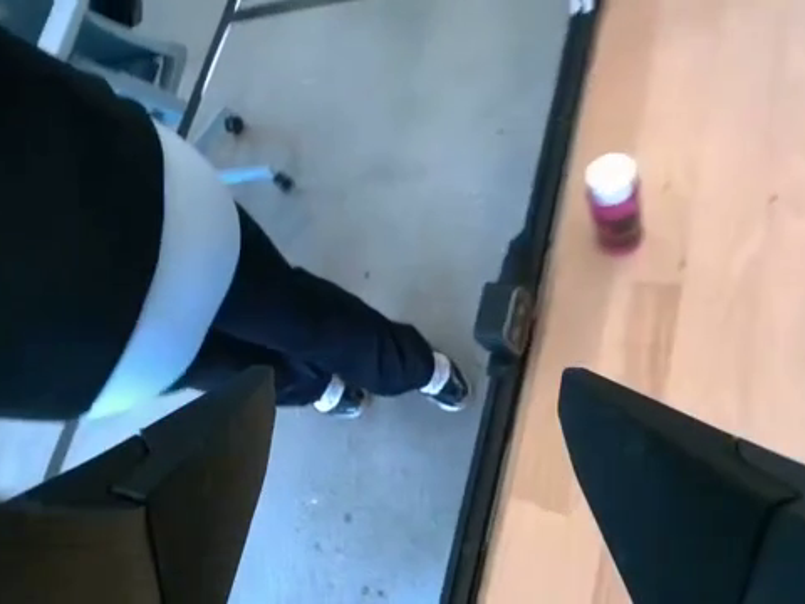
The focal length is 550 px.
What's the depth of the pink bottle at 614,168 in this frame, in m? 0.35 metres
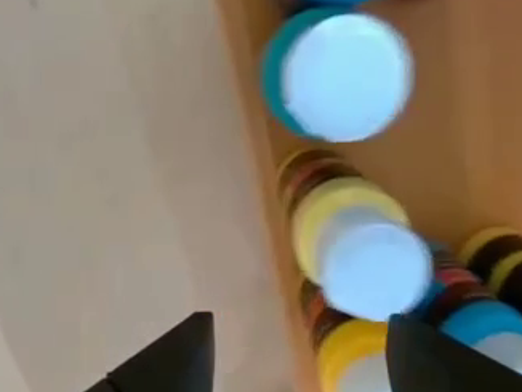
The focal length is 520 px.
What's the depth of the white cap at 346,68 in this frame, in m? 0.11 metres
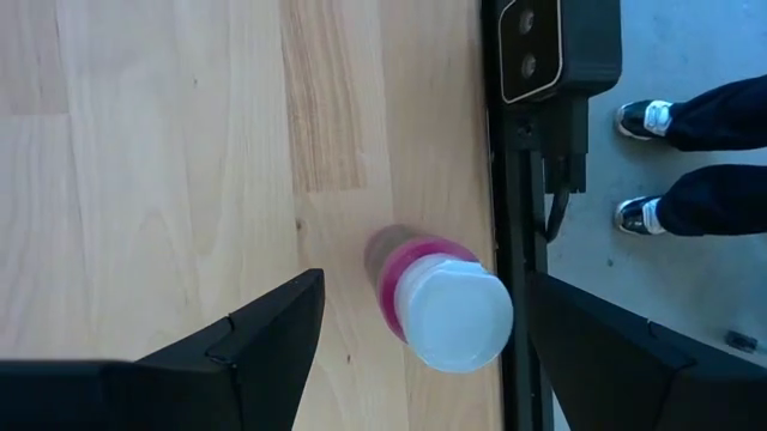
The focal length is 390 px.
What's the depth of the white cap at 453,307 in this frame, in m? 0.09 metres
